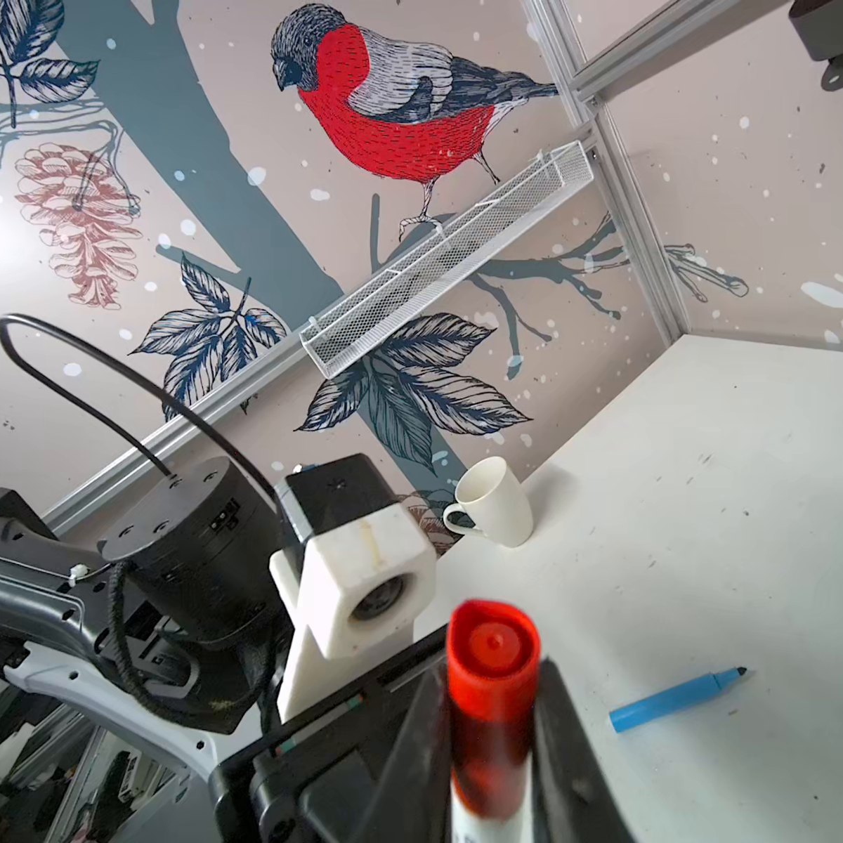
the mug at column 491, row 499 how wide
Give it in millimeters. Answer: 106 millimeters
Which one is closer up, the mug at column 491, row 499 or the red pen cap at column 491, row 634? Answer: The red pen cap
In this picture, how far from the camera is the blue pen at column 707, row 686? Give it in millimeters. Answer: 390 millimeters
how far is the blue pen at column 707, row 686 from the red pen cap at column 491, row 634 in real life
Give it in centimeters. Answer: 40 centimeters
